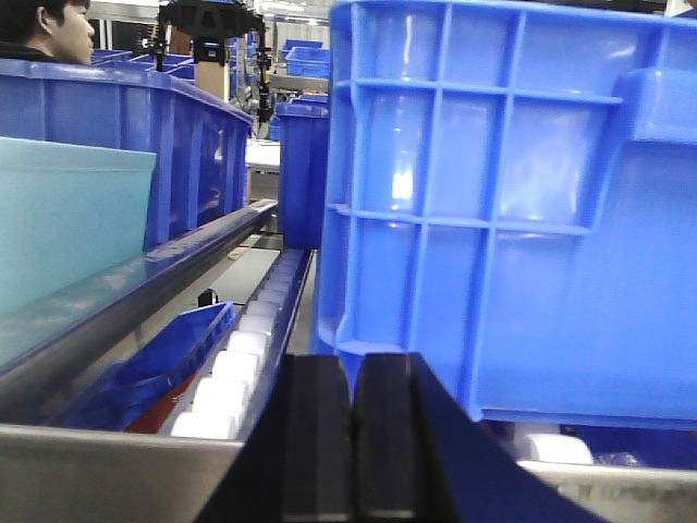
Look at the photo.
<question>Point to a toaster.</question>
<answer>I don't see the toaster anywhere in the frame.</answer>
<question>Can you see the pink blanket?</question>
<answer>no</answer>
